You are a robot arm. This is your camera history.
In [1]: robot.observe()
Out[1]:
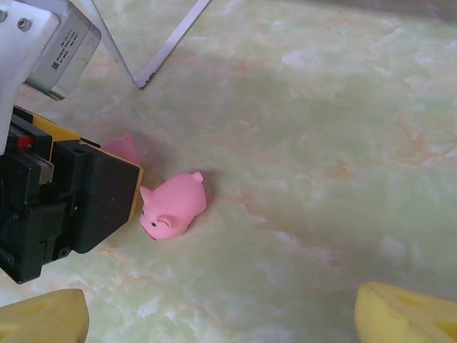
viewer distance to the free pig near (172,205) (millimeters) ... 213
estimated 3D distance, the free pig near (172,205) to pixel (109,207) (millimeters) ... 37
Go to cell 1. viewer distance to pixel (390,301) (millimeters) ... 81
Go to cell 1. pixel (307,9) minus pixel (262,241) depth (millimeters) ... 93
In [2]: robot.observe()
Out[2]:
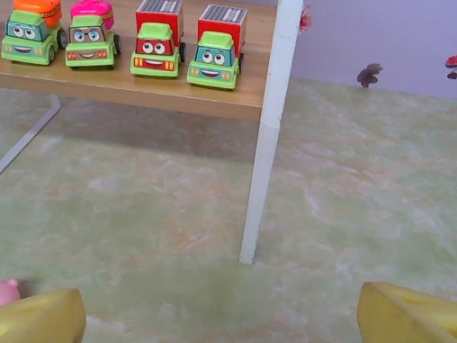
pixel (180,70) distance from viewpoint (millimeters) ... 232
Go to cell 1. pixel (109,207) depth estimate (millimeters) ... 197
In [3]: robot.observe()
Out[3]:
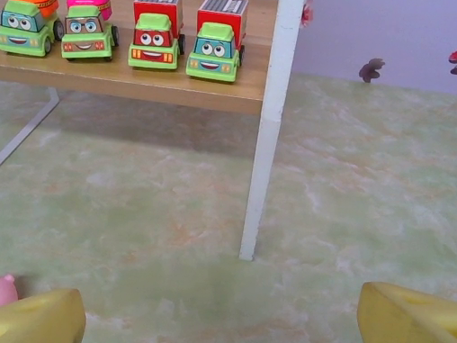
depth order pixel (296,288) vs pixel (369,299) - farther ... pixel (296,288)
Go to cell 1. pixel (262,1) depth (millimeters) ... 326
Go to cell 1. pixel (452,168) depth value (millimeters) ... 217
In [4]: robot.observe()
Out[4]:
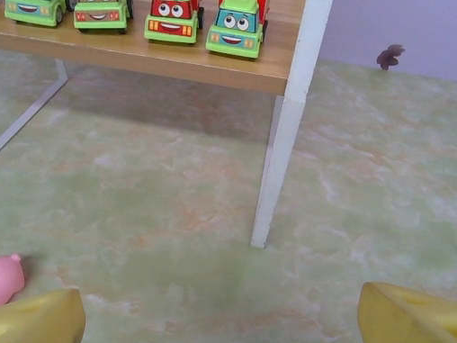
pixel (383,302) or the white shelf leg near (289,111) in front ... pixel (383,302)
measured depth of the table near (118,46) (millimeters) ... 198
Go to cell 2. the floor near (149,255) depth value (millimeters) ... 313
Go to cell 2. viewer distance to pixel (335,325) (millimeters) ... 280
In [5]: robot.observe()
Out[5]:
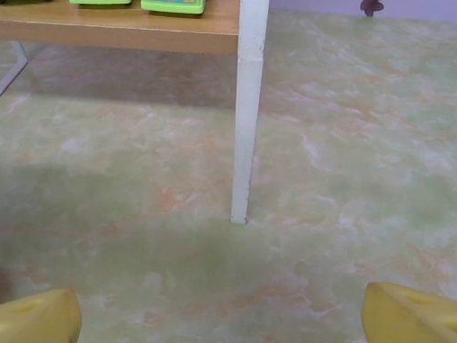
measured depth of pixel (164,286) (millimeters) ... 249
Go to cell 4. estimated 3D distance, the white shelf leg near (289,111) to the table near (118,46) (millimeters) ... 105
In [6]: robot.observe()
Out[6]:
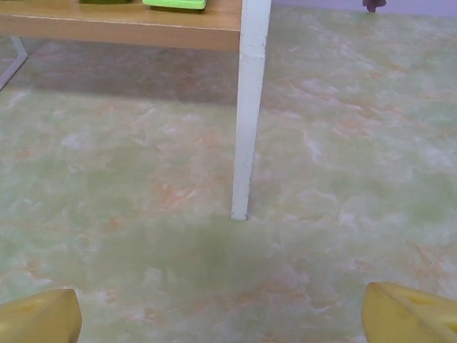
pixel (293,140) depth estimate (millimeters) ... 340
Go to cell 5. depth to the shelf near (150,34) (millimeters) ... 162
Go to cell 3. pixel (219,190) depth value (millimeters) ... 370
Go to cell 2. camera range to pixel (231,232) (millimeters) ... 339
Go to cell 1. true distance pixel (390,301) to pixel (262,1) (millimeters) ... 309
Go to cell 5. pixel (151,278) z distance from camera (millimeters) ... 251
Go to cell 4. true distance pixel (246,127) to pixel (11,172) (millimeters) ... 255
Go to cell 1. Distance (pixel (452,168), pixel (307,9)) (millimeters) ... 182
